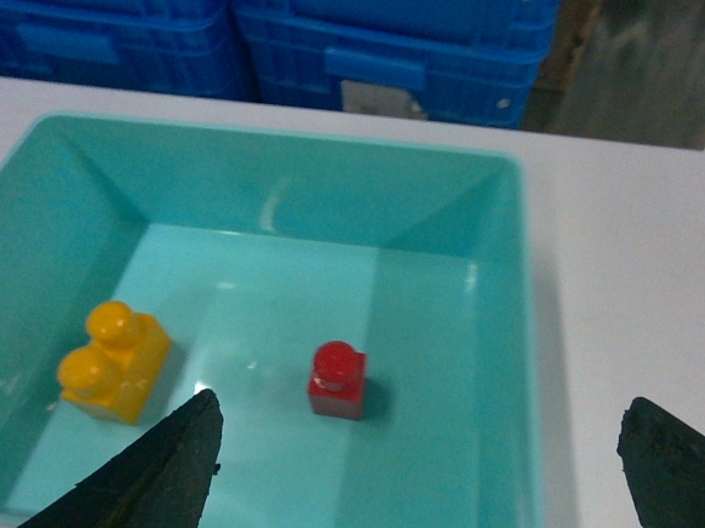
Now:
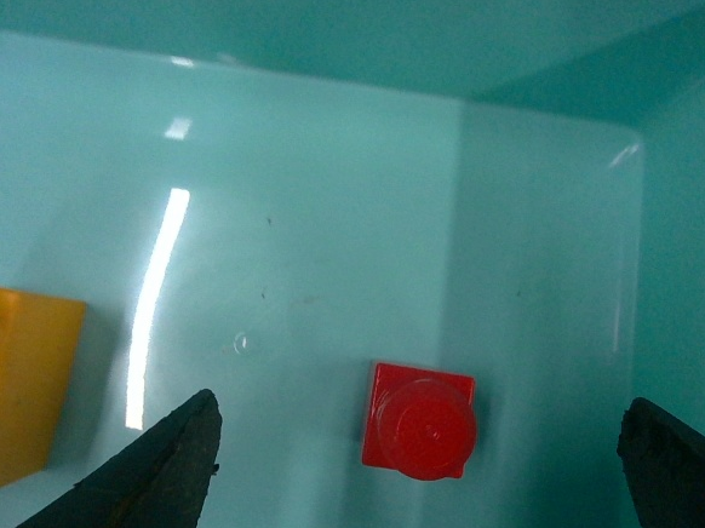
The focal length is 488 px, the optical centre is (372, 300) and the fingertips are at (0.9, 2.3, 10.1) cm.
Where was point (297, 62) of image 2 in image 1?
[295, 231]
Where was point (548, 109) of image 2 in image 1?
[420, 250]
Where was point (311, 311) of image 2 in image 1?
[291, 346]
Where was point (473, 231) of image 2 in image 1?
[381, 307]
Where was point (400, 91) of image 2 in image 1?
[346, 244]
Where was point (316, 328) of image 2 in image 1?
[294, 355]
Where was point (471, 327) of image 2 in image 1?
[380, 353]
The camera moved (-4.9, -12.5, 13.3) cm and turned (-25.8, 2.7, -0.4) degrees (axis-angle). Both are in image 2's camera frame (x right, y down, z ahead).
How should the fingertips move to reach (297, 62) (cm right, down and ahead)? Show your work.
In image 1: (295, 231)
Lens distortion: small
Without the rotation = (295, 231) rotated by (25.8, -2.7, 0.4) degrees = (255, -30)
Parallax in y = -30 - 62 = -92 px
Pixels from centre = -30 - 300 = -330 px
Depth = (focal length * move down - pixels from centre * move ahead) / parallax = (488 * (-12.5) - (-330) * 13.3) / (-92) = (-6100 - (-4389)) / (-92) = -1711 / (-92) = 18.6 cm
Right of the camera = (x - centre x) * depth / focal length = (297 - 372) * 18.6 / 488 = -2.9 cm
Down from the camera = (y - centre y) * depth / focal length = (62 - 300) * 18.6 / 488 = -9.1 cm
From the fingertips = (right, down, depth) - fingertips = (-2.9, -9.1, 18.6) - (0.9, 2.3, 10.1) = (-3.8, -11.4, 8.5) cm
Would closing now pinch that exact spot? no
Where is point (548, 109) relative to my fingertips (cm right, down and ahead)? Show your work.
In image 1: (420, 250)
Lens distortion: small
Without the rotation = (420, 250) rotated by (25.8, -2.7, 0.4) degrees = (404, 0)
Parallax in x = 404 - 548 = -144 px
Pixels from centre = 404 - 372 = 32 px
Depth = (focal length * move right - pixels from centre * move ahead) / parallax = (488 * (-4.9) - 32 * 13.3) / (-144) = (-2391.2 - 425.6) / (-144) = -2816.8 / (-144) = 19.6 cm
Right of the camera = (x - centre x) * depth / focal length = (548 - 372) * 19.6 / 488 = 7.1 cm
Down from the camera = (y - centre y) * depth / focal length = (109 - 300) * 19.6 / 488 = -7.7 cm
From the fingertips = (right, down, depth) - fingertips = (7.1, -7.7, 19.6) - (0.9, 2.3, 10.1) = (6.2, -10.0, 9.5) cm
Would closing now pinch that exact spot? no
